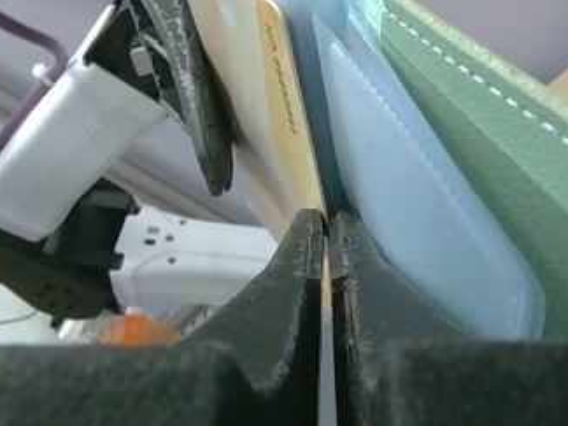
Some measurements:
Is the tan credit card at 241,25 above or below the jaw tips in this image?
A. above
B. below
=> A
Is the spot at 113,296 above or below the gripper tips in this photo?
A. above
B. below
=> B
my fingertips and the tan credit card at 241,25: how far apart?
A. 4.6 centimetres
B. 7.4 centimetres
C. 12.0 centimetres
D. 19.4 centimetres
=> A
